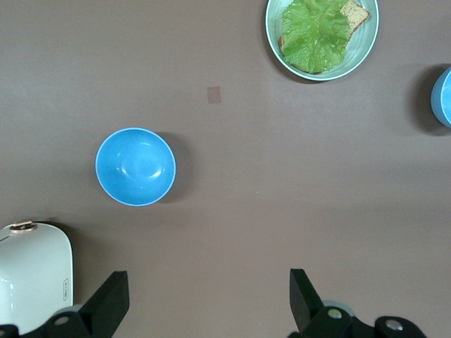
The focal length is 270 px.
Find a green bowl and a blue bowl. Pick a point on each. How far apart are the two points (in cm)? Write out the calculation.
Green bowl: pixel (361, 44), depth ≈ 49.1 cm
Blue bowl: pixel (135, 161), depth ≈ 50.6 cm
Offset across the image ≈ 46.5 cm
Depth offset = 50.6 - 49.1 = 1.5 cm
Distance = √(offset across the image² + depth offset²) = √(46.5² + 1.5²) = 46.5 cm
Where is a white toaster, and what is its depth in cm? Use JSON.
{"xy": [35, 249], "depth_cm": 43.9}
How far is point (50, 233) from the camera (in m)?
0.490
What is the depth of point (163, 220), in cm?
53.5
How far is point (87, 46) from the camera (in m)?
0.481
